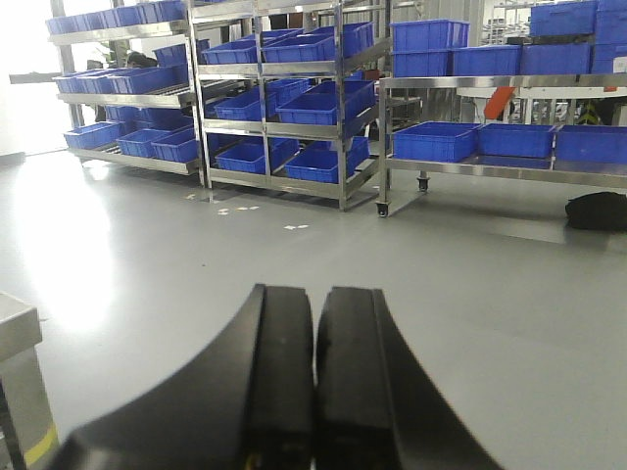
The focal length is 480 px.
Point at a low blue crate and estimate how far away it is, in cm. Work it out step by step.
Position in the image: (449, 142)
Endpoints: (394, 139), (477, 143)
Size in pixels = √((477 − 394)² + (143 − 139)²) = 83 px
Physical size ≈ 49.0 cm
Depth = focal length × physical size ÷ size in pixels = 480 × 49.0 ÷ 83 = 283.4 cm
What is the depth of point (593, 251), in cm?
231.1
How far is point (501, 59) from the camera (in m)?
2.417
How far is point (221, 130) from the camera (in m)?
3.444
